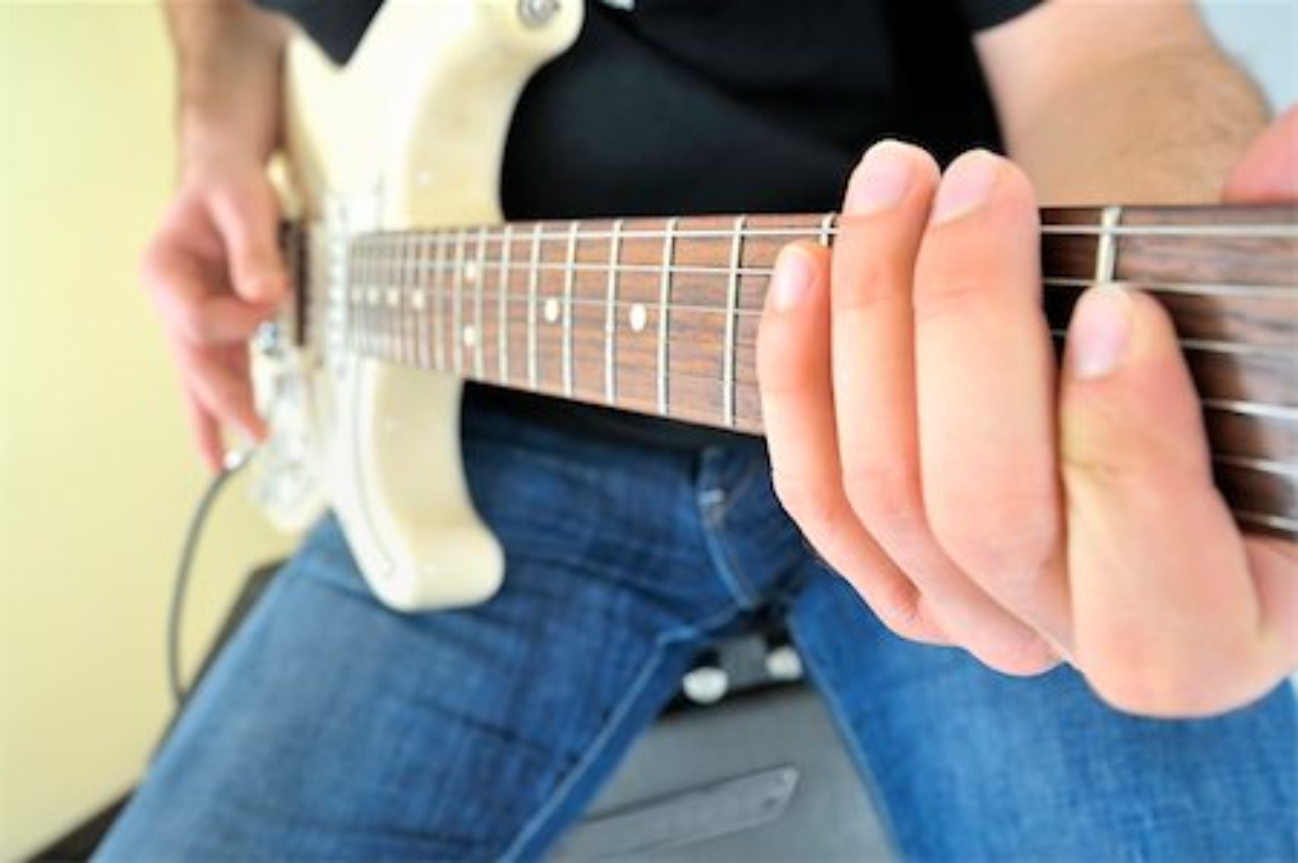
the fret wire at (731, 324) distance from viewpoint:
16 in
